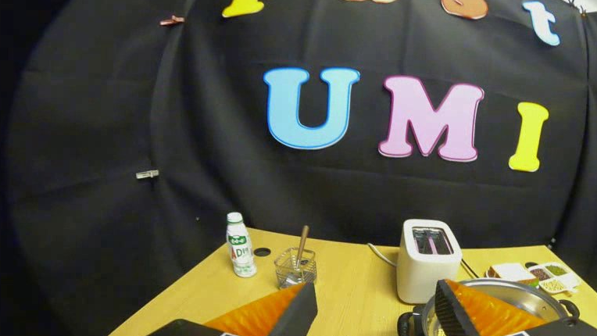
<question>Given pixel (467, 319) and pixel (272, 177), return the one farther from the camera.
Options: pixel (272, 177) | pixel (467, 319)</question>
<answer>pixel (272, 177)</answer>
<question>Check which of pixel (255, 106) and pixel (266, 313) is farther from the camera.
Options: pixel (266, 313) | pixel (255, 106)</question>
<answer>pixel (255, 106)</answer>
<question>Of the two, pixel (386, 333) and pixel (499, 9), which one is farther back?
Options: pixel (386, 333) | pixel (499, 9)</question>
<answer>pixel (499, 9)</answer>
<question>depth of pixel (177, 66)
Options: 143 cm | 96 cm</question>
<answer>96 cm</answer>
